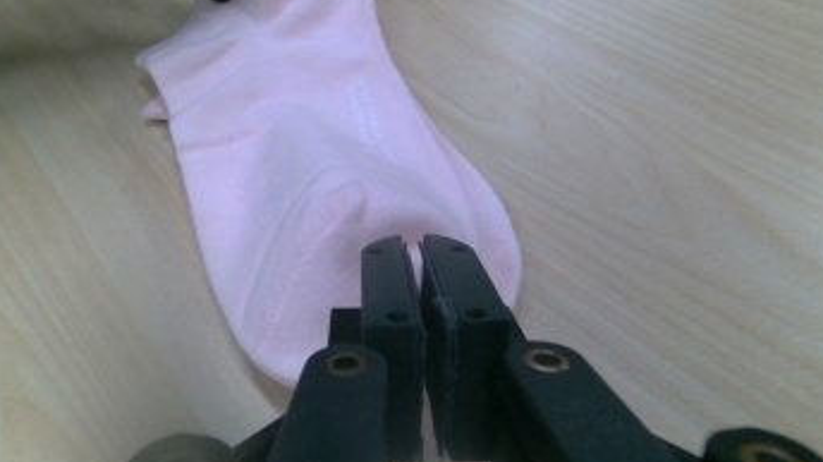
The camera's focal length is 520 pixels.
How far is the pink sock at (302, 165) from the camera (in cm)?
16.8
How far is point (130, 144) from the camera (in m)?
0.19
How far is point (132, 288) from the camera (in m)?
0.15
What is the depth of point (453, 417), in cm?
7.6
